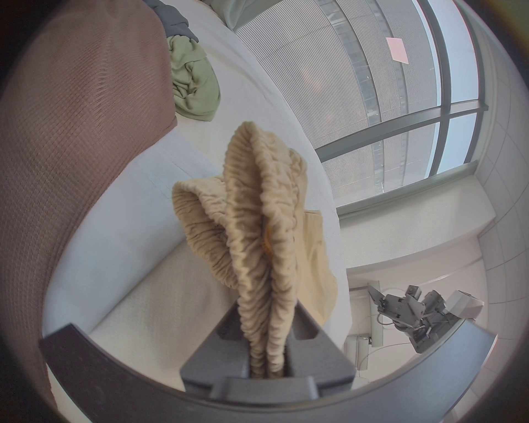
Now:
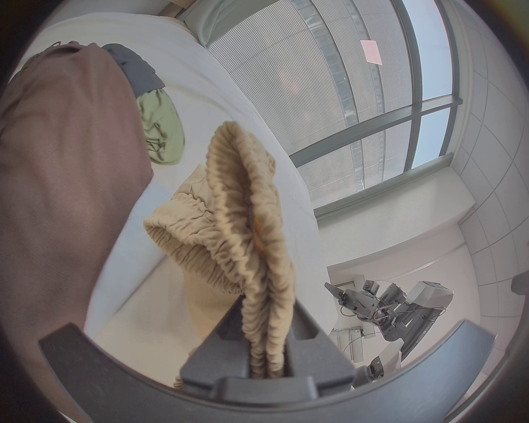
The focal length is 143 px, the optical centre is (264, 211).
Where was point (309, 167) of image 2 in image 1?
[328, 166]
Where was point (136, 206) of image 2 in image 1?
[143, 154]
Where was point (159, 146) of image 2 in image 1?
[188, 93]
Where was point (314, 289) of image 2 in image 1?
[338, 295]
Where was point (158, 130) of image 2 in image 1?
[189, 73]
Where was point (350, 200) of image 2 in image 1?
[369, 203]
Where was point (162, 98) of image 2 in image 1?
[196, 45]
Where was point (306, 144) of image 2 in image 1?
[327, 141]
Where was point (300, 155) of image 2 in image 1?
[320, 152]
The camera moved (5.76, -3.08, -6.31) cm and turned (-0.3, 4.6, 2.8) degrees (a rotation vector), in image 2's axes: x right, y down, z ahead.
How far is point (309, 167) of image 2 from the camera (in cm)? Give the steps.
Match in image 1: (328, 166)
Lens distortion: too large to triangulate
Estimated depth ~ 154.7 cm
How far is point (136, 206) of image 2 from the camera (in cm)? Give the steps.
Match in image 1: (143, 154)
Lens distortion: too large to triangulate
Estimated depth ~ 13.5 cm
